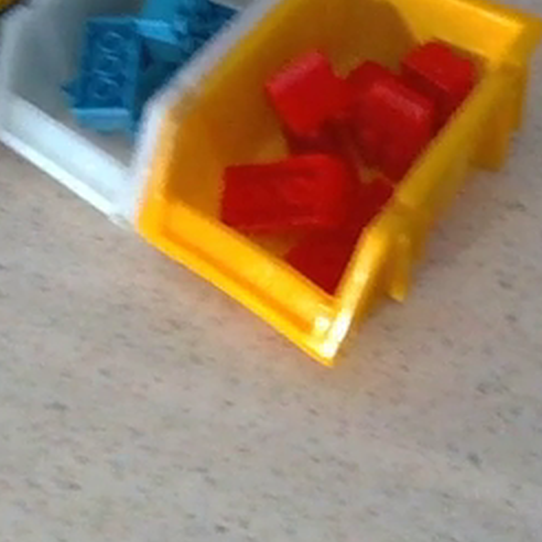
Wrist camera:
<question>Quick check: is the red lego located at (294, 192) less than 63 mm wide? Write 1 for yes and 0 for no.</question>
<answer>1</answer>
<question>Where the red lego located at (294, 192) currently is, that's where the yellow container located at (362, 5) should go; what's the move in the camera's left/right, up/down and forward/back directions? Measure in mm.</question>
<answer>41 to the left, 96 down, 54 back</answer>
